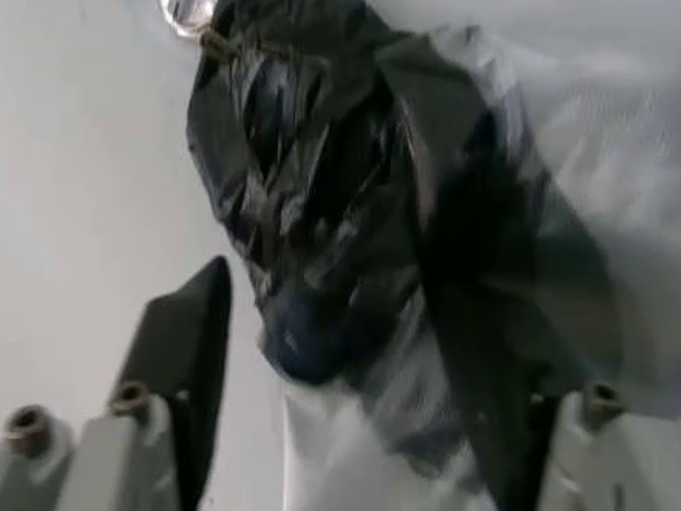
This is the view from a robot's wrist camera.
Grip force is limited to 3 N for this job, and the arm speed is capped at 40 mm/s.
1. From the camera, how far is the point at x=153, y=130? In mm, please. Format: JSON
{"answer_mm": 182}
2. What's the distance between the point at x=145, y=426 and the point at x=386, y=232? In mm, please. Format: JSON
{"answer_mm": 60}
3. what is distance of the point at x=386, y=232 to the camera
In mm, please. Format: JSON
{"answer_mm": 115}
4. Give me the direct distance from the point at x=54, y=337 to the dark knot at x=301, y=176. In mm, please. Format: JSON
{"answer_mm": 187}
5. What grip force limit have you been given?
My grip force is limited to 3 N.
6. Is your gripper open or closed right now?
It is open.
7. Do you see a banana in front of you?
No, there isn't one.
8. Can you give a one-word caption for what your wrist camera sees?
Plastic
